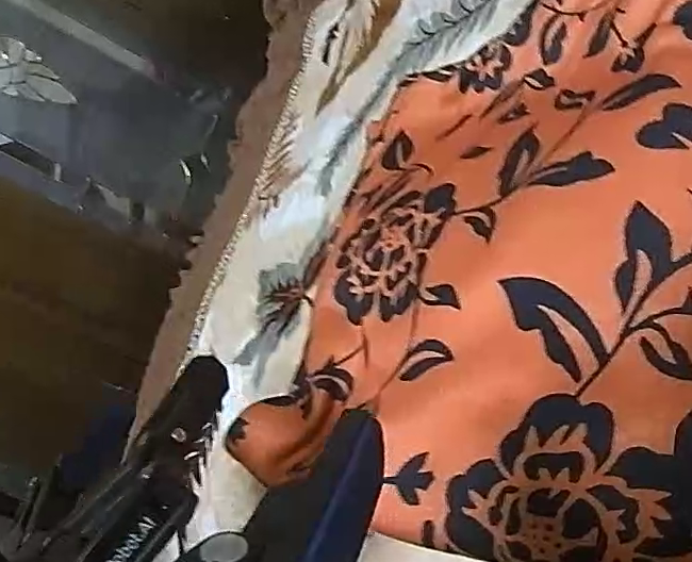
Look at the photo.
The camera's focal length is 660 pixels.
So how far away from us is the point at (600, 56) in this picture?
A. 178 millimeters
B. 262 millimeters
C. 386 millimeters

B.

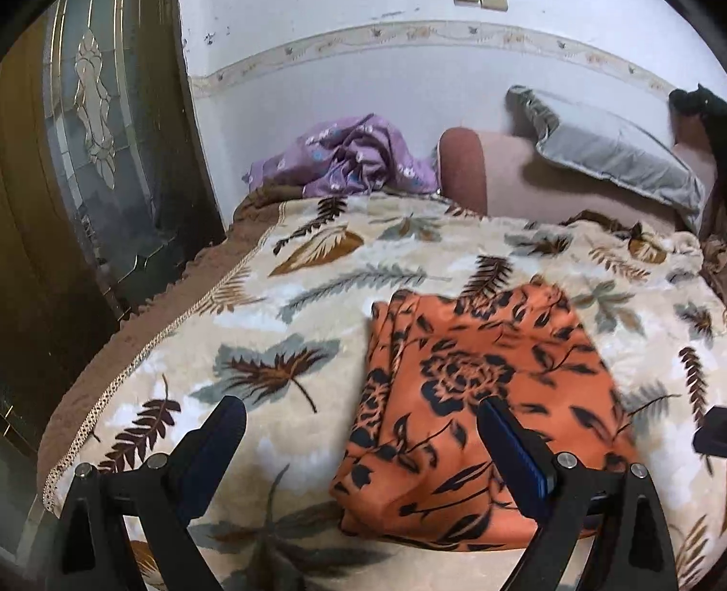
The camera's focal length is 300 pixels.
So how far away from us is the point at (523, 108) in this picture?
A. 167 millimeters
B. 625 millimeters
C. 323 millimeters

B.

